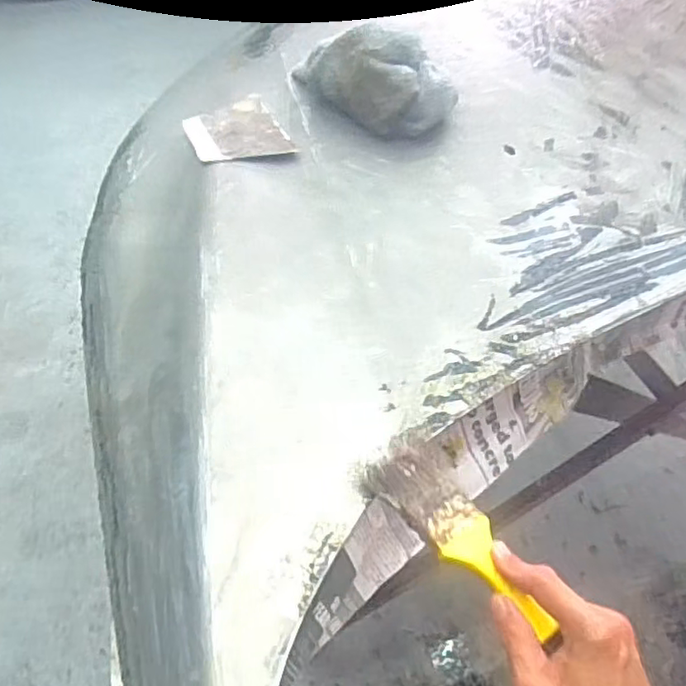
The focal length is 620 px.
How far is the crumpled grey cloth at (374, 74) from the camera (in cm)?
70.8
